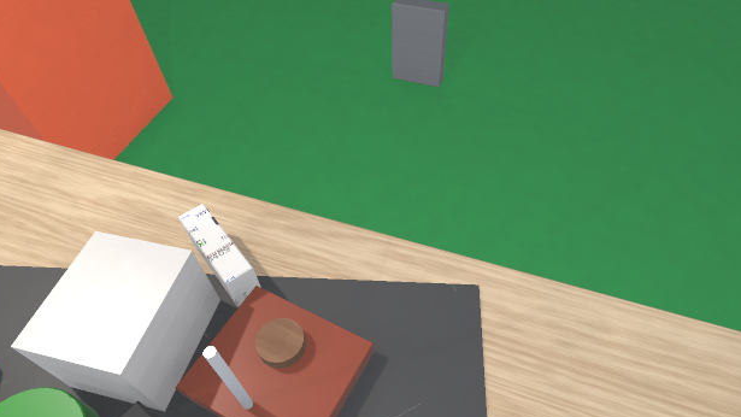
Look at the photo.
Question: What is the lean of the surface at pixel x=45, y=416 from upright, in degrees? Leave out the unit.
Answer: 90

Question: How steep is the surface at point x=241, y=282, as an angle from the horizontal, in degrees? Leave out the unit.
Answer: 89

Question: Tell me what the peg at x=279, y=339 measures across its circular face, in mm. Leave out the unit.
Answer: 26

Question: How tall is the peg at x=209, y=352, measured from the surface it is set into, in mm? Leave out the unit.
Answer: 65

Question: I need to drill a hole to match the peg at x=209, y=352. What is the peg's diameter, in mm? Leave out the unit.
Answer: 5

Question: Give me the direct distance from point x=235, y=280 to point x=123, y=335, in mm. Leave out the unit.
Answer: 66

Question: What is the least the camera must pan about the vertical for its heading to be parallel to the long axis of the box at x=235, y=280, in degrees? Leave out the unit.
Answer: 35

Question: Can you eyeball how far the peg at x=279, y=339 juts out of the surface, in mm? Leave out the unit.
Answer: 8

